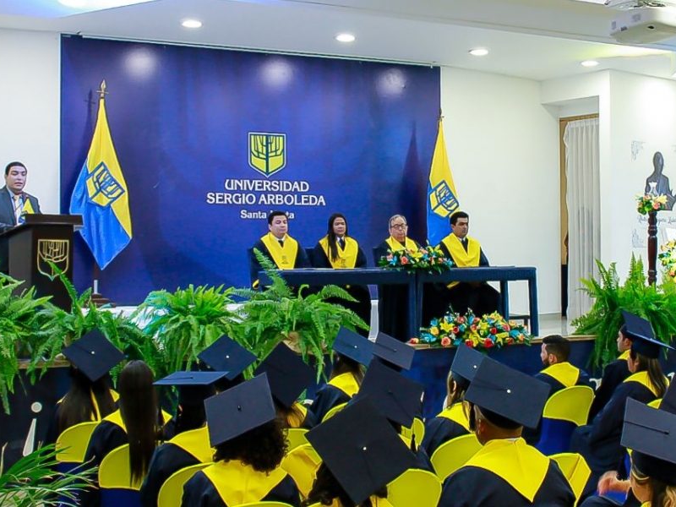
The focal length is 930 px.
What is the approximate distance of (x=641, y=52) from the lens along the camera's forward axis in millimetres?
10703

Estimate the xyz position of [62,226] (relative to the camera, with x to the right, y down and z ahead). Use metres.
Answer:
(-1.84, -0.18, 6.28)

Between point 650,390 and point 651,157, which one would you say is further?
point 651,157

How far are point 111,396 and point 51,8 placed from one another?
4514 mm

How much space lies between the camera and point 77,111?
9.80 meters

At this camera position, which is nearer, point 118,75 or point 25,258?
point 25,258

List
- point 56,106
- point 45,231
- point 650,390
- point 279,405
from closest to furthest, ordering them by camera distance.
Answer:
point 279,405
point 650,390
point 45,231
point 56,106

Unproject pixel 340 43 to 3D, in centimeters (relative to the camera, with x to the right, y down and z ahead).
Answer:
(3, -234, 1031)

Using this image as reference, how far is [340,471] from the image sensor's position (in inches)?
94.4

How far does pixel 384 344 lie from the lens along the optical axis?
465cm

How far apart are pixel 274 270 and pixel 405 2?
103 inches

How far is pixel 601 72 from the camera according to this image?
1177cm

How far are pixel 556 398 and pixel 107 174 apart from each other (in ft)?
20.6

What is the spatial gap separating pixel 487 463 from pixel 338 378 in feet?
5.71

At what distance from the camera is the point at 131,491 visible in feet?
11.0

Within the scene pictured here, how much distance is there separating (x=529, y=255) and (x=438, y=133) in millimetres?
2276

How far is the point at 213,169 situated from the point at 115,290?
1.71 metres

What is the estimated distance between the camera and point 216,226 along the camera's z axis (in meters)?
10.4

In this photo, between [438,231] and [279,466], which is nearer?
[279,466]

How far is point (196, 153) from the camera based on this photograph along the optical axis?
10.3 m

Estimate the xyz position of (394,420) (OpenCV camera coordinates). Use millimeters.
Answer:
(206, 612, 3389)

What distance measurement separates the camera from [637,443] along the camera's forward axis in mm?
2443

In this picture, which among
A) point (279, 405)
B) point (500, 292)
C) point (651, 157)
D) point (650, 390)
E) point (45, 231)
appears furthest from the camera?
point (651, 157)
